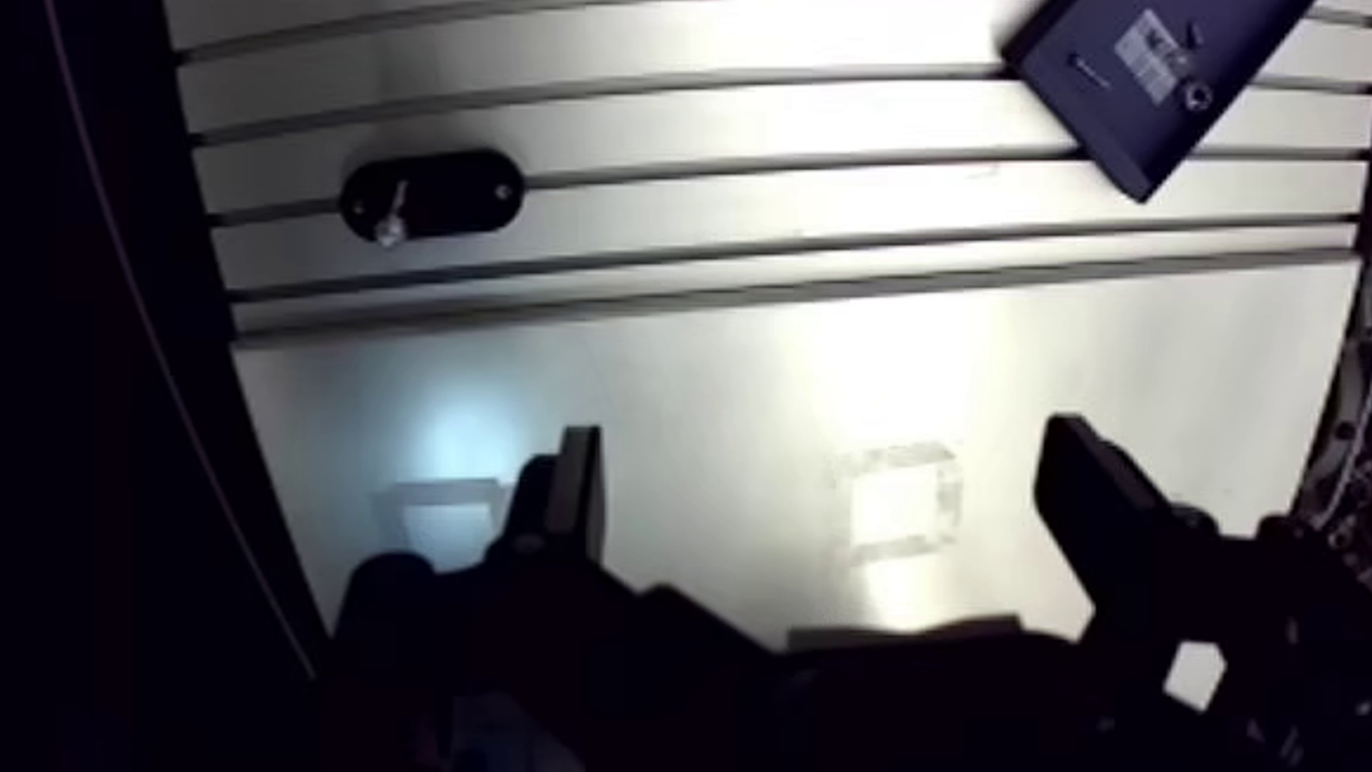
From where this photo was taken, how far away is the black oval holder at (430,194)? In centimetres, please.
About 47.8 centimetres.
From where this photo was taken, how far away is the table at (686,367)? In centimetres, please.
About 53.8 centimetres.
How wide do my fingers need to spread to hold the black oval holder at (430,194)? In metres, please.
About 0.047 metres.
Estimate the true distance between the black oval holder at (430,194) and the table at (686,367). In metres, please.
About 0.179 metres.
